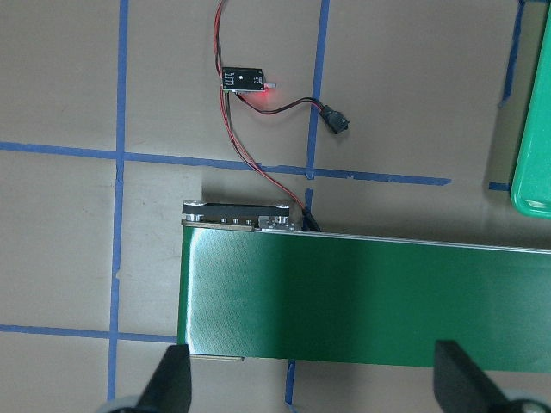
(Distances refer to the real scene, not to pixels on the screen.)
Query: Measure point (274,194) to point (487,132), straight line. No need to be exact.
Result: 29 cm
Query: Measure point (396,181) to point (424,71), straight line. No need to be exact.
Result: 14 cm
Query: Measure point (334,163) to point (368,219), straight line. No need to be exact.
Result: 9 cm
